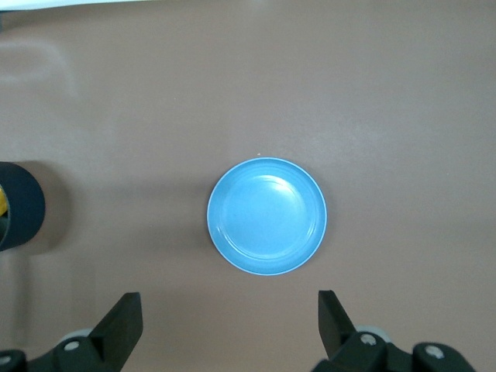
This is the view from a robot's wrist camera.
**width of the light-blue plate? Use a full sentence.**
The breadth of the light-blue plate is about 19.8 cm.

